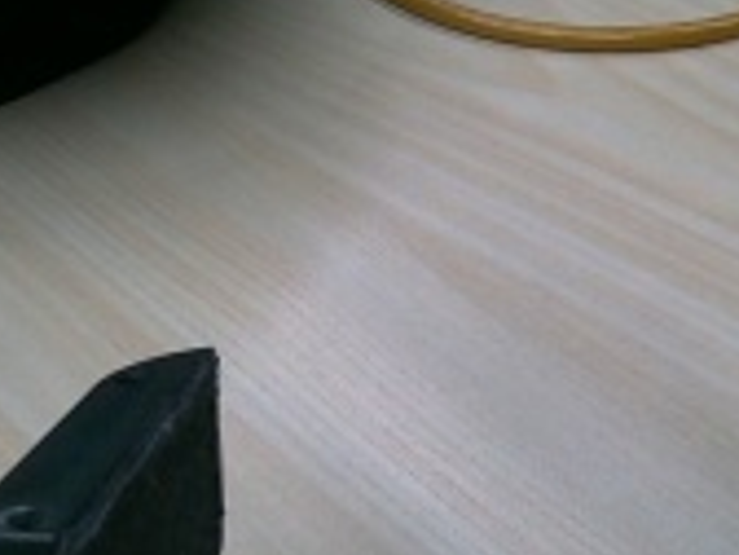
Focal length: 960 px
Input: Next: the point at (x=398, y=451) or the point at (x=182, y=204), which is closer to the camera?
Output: The point at (x=398, y=451).
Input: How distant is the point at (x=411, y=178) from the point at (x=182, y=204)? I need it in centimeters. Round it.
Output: Approximately 5 cm.
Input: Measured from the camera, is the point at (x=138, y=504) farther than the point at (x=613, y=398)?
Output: No.
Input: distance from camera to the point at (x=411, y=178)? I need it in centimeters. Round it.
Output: Approximately 20 cm.
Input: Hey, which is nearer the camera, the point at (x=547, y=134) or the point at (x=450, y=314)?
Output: The point at (x=450, y=314).
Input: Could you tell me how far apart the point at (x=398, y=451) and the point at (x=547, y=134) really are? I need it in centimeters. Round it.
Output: Approximately 8 cm.
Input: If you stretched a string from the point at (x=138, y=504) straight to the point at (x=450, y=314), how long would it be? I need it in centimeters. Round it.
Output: Approximately 11 cm.
